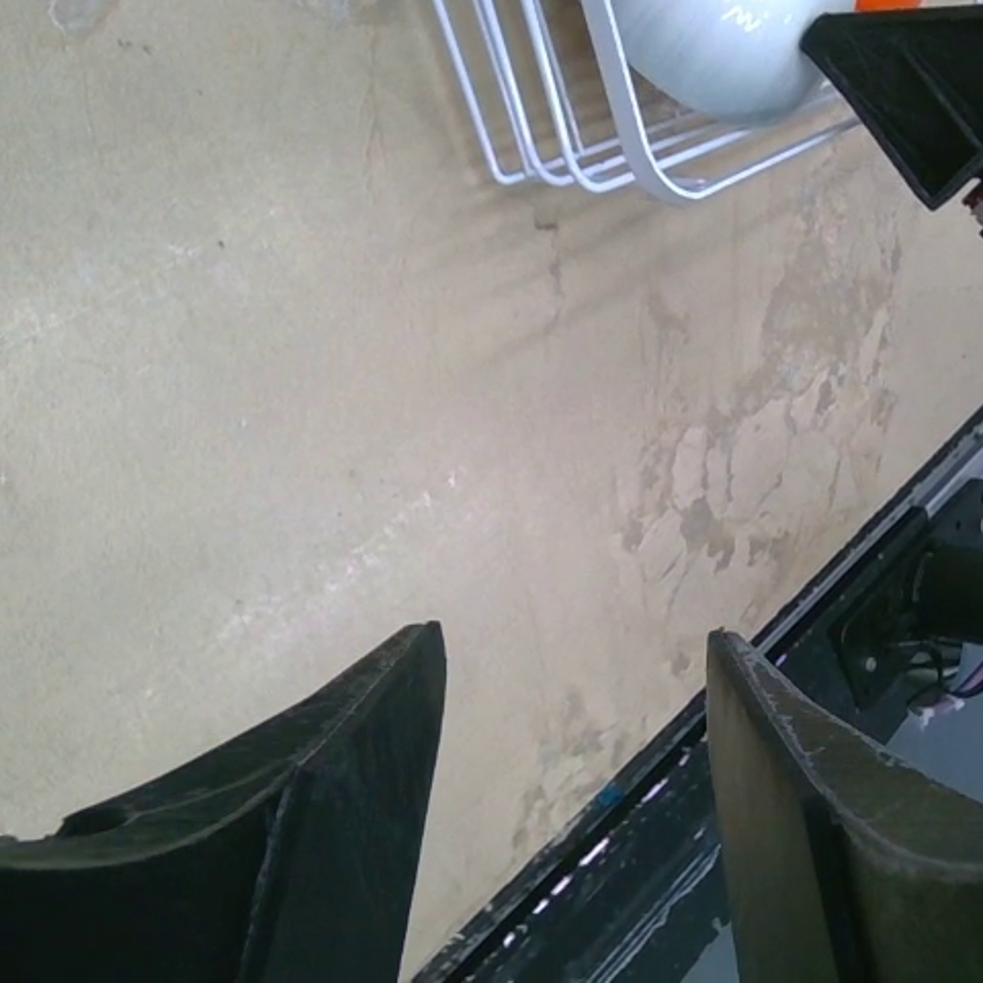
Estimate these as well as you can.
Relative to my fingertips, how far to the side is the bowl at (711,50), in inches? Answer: right 1.6 in
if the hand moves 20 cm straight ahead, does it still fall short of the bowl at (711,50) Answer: yes
